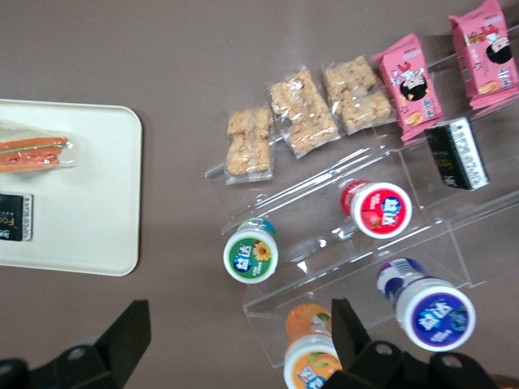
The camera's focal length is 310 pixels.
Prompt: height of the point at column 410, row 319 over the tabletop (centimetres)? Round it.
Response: 23

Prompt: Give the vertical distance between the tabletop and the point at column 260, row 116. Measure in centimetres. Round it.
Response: 3

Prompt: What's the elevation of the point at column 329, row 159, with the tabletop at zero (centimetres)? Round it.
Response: 0

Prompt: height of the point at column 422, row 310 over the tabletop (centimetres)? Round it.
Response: 23

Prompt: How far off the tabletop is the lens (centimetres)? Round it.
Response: 47

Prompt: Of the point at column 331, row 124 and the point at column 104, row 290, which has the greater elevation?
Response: point at column 331, row 124

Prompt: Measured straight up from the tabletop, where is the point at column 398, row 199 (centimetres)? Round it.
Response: 17

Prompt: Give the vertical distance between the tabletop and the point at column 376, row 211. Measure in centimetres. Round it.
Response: 17

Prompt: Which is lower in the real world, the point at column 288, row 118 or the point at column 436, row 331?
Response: point at column 288, row 118

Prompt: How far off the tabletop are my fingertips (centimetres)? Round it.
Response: 33

